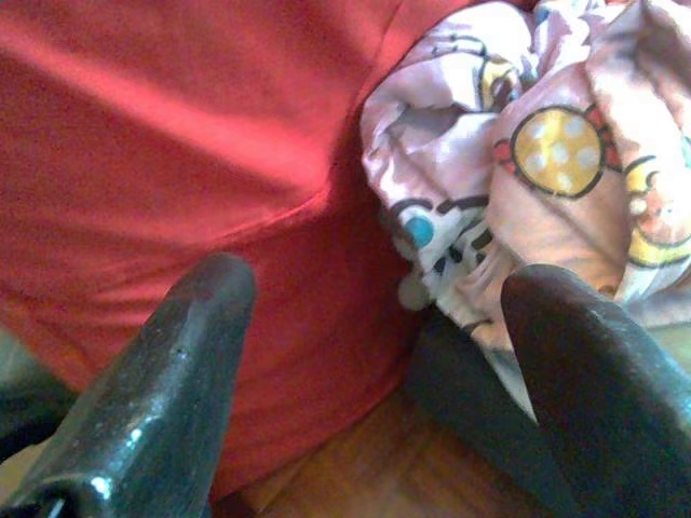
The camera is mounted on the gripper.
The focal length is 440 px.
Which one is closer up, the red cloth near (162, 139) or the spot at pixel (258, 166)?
red cloth near (162, 139)
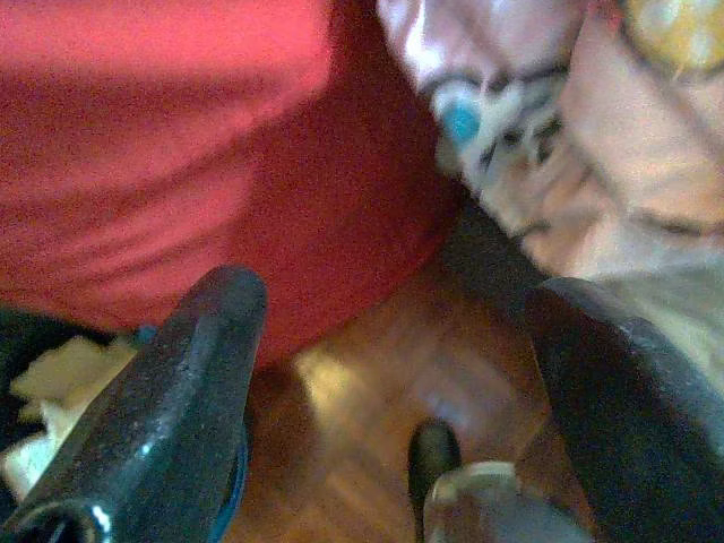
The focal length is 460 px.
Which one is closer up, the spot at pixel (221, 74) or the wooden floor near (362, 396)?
spot at pixel (221, 74)
